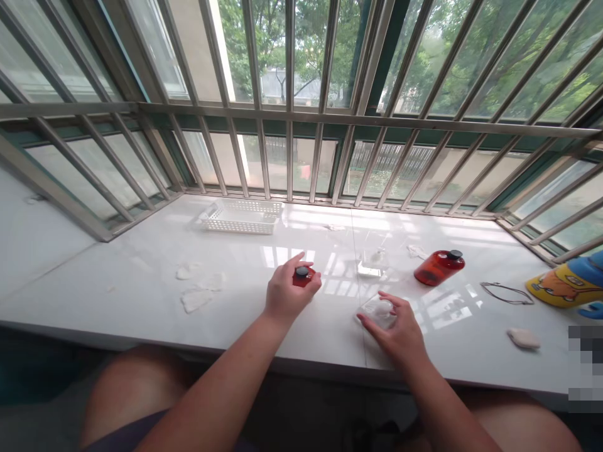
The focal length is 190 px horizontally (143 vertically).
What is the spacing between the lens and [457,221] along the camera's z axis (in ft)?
2.662

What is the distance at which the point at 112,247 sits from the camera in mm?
631

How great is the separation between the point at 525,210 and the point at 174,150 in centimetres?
146.5

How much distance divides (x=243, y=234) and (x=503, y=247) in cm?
101.4

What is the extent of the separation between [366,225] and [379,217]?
0.105 metres

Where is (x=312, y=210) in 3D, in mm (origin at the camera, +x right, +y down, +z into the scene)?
(51, -92, 851)

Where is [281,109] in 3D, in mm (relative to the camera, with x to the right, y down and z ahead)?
(-60, -472, 587)

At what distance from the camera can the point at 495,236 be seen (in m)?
0.777

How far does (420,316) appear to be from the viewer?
1.339 meters

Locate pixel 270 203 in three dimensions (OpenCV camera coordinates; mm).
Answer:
(-119, -115, 756)

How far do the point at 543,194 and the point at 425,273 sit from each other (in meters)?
0.658

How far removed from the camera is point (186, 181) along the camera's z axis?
933 mm

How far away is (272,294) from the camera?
37.0cm

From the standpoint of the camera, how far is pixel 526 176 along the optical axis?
2.271ft

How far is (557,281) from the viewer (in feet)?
1.522

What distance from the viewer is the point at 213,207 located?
0.727m
